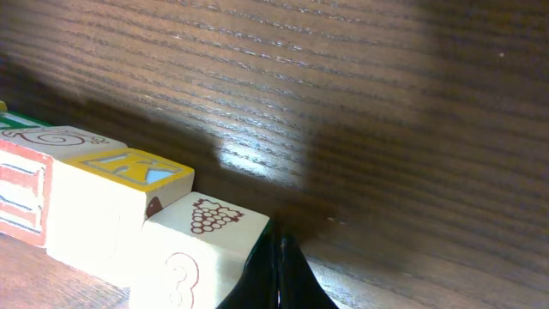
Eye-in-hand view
point <346, 193> depth (from camera):
9cm
point <326, 61> depth (from camera):
9cm
point <344, 286> depth (from camera):
10cm
point <53, 182> depth (from camera):
8cm
point <268, 166> depth (from camera):
10cm
